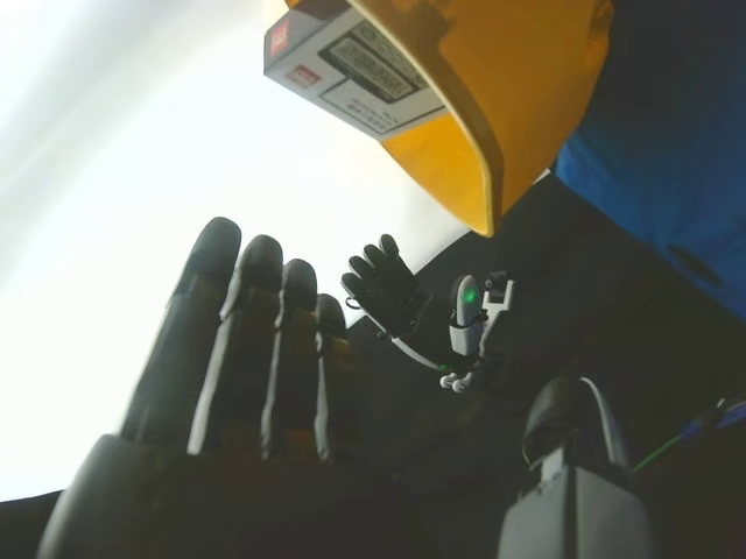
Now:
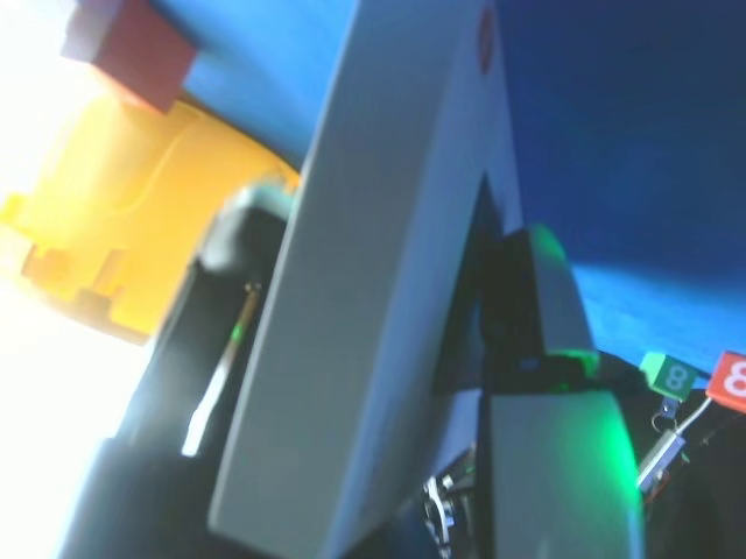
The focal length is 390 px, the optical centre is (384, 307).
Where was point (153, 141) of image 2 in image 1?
out of view
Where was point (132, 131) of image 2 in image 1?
out of view
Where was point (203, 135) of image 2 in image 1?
out of view
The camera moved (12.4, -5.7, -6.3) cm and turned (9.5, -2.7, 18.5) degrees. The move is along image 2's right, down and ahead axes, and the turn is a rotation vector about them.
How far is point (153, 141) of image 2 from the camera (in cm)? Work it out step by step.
In image 1: out of view, so can't triangulate
Depth ≈ 15.3 cm
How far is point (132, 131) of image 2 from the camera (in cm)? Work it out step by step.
In image 1: out of view, so can't triangulate
Depth ≈ 15.2 cm
